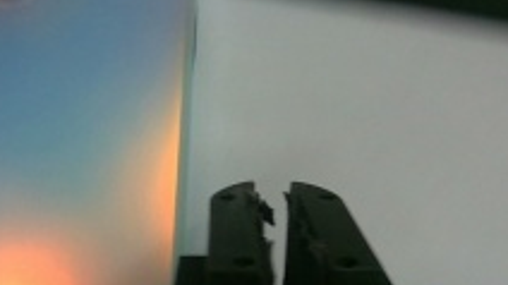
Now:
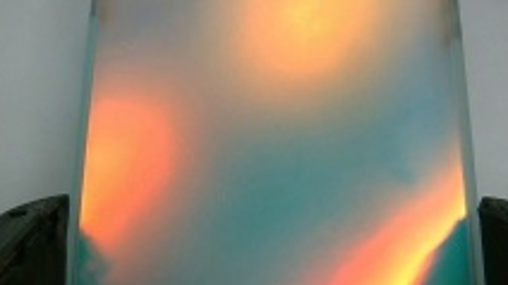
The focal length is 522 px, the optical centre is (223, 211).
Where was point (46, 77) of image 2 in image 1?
out of view
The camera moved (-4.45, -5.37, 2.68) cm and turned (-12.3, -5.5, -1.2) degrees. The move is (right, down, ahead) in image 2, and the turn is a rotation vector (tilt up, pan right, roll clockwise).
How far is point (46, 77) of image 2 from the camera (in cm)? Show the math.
In image 1: out of view, so can't triangulate
Depth ≈ 12.4 cm
